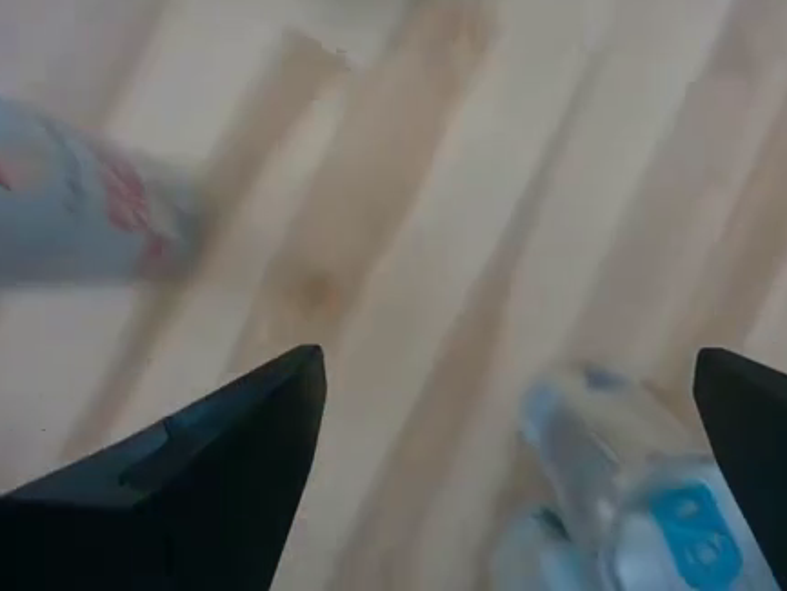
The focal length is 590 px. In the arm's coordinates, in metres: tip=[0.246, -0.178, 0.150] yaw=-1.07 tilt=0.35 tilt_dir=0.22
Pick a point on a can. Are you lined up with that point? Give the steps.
Can: pixel (13, 202)
Going straight down, the gripper lands at: (447, 308)
Offset right in the image ~ -0.116 m
Offset up in the image ~ 0.036 m
Image right, in the arm's axes = (cos(yaw), sin(yaw)) = (cos(-1.07), sin(-1.07)) = (0.480, -0.877)
Image up, in the arm's axes = (-sin(yaw), cos(yaw)) = (0.877, 0.480)
Move = offset right * image right + offset up * image up = -0.116 * (0.480, -0.877) + 0.036 * (0.877, 0.480) = (-0.024, 0.119) m
Target = tip + move = (0.246, -0.178) + (-0.024, 0.119) = (0.222, -0.059) m
Length of the move = sqrt((-0.024)**2 + 0.119**2) = 0.121 m
Lined up (within 0.02 m)? 0.121 >= 0.02, so no
